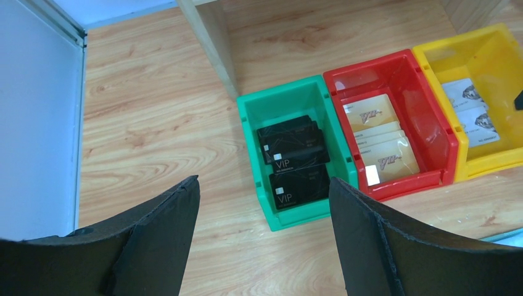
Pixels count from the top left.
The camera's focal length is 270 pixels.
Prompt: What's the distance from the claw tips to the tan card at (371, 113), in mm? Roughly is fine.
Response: 306 millimetres

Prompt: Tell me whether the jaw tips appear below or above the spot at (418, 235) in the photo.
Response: above

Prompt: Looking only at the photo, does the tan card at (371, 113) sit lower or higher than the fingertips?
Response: higher

